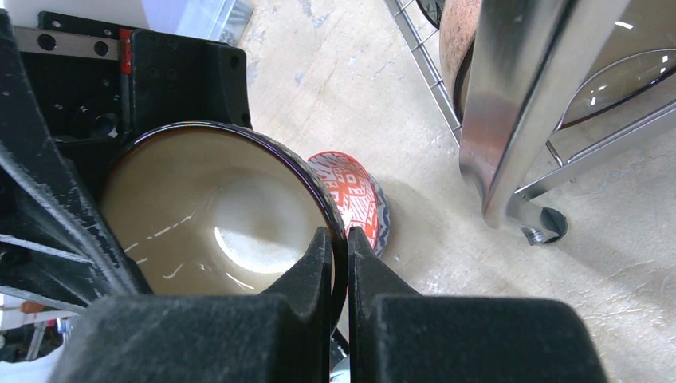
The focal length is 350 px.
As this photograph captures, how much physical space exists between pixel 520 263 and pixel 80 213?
9.64 inches

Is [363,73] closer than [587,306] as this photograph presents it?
No

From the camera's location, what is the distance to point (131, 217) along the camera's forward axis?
154 millimetres

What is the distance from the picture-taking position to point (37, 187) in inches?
4.36

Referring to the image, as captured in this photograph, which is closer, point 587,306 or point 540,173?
point 587,306

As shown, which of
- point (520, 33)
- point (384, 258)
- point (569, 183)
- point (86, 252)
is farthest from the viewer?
point (384, 258)

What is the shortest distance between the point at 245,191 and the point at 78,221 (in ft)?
0.199

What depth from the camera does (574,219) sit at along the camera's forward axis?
219 millimetres

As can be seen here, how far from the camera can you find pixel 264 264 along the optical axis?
16.0 cm

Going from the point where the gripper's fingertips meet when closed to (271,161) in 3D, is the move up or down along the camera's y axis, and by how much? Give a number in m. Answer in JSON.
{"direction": "up", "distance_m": 0.029}

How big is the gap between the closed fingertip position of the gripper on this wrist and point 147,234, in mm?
88

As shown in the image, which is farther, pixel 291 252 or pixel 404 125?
pixel 404 125

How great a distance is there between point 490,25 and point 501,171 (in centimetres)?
3.4

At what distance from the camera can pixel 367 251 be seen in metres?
0.111

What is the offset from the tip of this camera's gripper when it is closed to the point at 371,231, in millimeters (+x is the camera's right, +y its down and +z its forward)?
(21, 10, 103)

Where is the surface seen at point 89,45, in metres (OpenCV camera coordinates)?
(-0.112, -0.067, 0.150)

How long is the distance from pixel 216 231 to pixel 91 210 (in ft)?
0.174

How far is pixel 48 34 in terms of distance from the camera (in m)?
0.136

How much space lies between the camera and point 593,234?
211 mm

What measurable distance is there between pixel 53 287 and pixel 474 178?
6.19 inches

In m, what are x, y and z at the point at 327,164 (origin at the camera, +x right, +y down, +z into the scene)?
(-0.014, -0.027, 0.288)

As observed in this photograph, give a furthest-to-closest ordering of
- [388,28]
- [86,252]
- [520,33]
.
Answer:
[388,28], [86,252], [520,33]

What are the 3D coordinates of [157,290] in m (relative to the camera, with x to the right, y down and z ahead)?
(-0.086, 0.043, 0.157)

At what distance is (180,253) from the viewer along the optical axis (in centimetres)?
16.1

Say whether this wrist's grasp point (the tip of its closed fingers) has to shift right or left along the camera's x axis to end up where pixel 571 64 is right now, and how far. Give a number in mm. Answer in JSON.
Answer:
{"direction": "right", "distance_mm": 35}

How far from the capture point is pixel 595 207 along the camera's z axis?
21.2cm

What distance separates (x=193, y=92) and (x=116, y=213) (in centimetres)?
7.7
